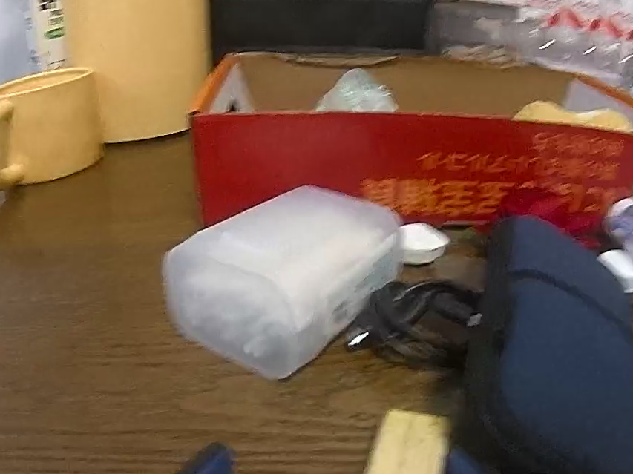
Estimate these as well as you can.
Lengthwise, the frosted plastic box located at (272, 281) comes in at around 10.0 cm.
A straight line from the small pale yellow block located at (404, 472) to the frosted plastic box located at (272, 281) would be 7.9 cm long.
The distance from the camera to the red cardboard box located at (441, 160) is 28.3 cm.
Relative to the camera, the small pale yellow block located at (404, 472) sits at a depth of 15.8 cm.
